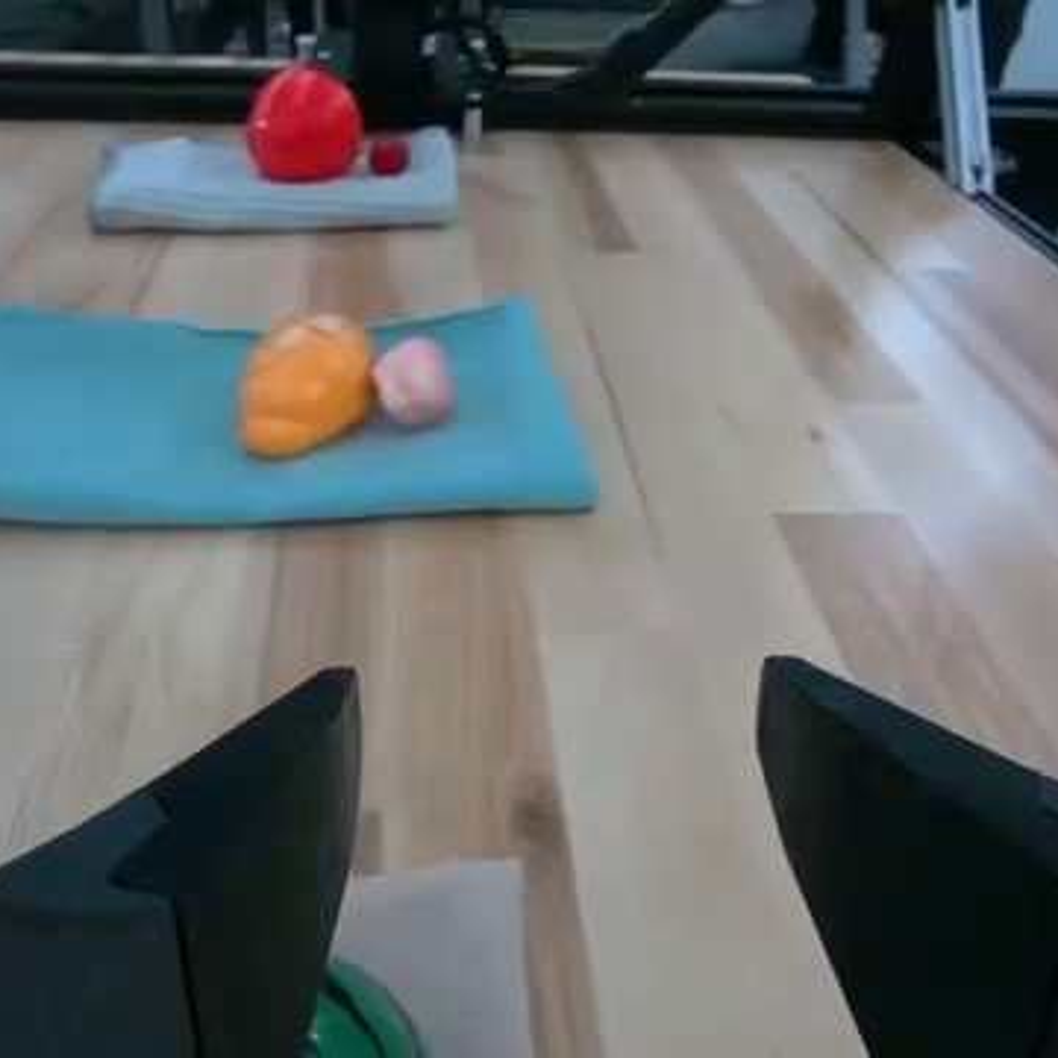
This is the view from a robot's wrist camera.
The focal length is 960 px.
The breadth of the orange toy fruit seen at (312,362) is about 4.3cm.
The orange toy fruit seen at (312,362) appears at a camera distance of 32.4cm.
